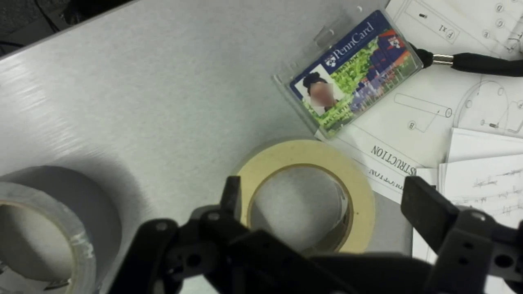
Q1. Would turning the camera right swing it toward or away from the plastic-sleeved card seen at x=371, y=60?
A1. toward

Q2. Is the plastic-sleeved card seen at x=371, y=60's pixel column index in the image lower than the tape's?
A2. no

